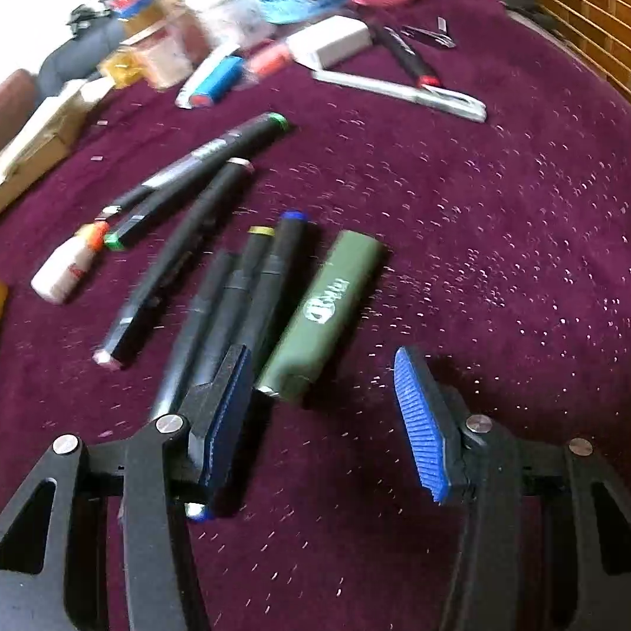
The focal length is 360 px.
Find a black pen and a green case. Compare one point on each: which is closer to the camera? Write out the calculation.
Black pen: at (122, 342), depth ≈ 17.5 cm
Green case: at (302, 352), depth ≈ 14.0 cm
Compare the depths: 14.0 < 17.5
Closer to the camera: green case
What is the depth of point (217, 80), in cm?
30.5
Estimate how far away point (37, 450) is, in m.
0.16
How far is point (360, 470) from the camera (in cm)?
12.0
